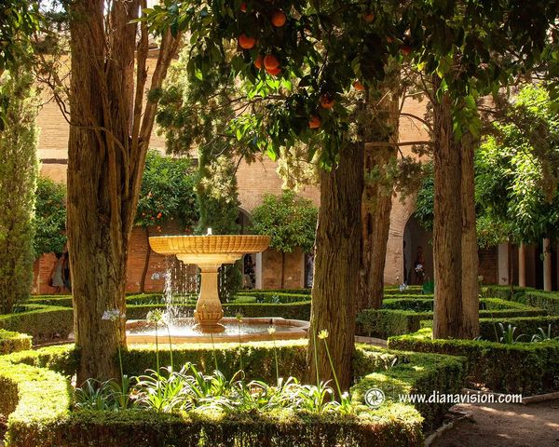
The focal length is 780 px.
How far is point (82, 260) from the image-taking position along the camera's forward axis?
632 cm

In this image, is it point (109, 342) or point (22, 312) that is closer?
point (109, 342)

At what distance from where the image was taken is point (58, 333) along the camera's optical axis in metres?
12.9

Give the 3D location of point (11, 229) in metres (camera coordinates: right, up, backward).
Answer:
(-4.38, -0.10, -12.76)

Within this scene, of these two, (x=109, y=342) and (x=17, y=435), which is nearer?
(x=17, y=435)

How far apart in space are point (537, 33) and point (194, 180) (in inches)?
630

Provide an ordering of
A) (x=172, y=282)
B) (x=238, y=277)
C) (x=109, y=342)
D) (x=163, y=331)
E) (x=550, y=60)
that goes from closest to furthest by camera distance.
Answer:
(x=550, y=60) → (x=109, y=342) → (x=163, y=331) → (x=238, y=277) → (x=172, y=282)

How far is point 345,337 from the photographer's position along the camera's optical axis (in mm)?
5918

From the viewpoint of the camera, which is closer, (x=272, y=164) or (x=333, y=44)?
(x=333, y=44)

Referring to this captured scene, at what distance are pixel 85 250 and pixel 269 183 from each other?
15.3 metres

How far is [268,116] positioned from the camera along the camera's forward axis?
4113mm

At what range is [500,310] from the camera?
10.7 m

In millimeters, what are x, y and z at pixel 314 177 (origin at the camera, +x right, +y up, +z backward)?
(503, 664, -11227)

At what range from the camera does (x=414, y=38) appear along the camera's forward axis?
3.49 metres

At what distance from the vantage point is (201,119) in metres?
8.41

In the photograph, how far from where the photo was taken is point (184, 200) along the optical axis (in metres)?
20.5

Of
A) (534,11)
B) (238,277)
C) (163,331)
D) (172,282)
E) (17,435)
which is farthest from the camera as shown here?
(172,282)

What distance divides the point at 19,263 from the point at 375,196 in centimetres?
593

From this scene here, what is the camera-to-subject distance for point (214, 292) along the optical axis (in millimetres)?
10438

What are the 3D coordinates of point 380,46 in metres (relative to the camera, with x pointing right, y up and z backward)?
(0.42, 0.73, -3.22)

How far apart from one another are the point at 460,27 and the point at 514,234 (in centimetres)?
1060

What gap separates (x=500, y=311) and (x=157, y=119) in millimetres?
5423

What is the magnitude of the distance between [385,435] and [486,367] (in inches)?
156
